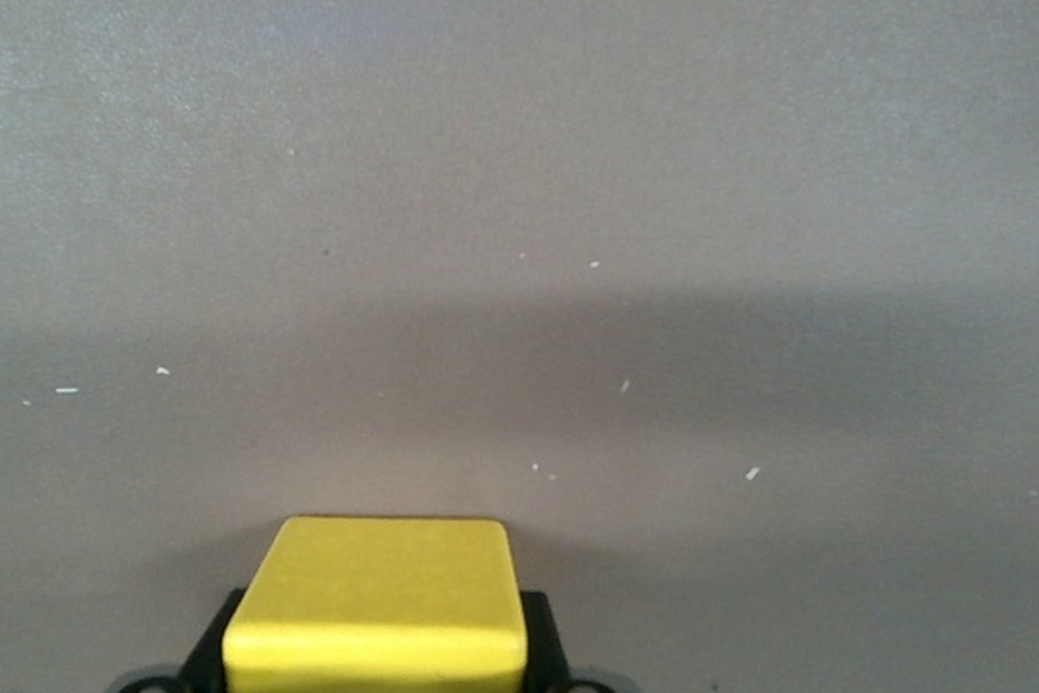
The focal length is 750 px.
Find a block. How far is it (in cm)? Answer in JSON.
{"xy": [376, 659], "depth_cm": 12.0}
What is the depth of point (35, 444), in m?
0.164
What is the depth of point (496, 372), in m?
0.162
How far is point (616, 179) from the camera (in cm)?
15.4
